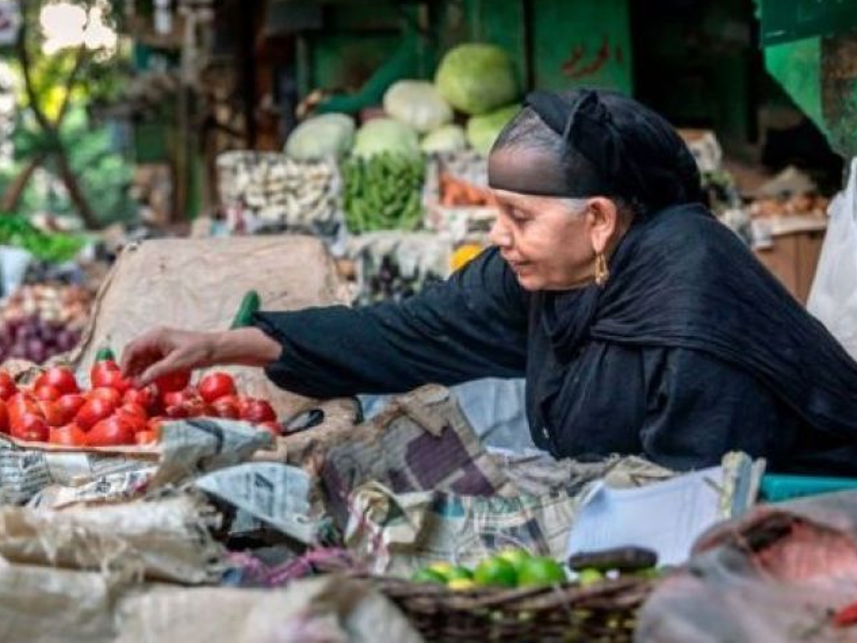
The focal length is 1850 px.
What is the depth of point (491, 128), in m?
9.992
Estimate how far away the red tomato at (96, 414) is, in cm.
453.1
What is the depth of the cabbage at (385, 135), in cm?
982.0
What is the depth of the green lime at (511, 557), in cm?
322.5
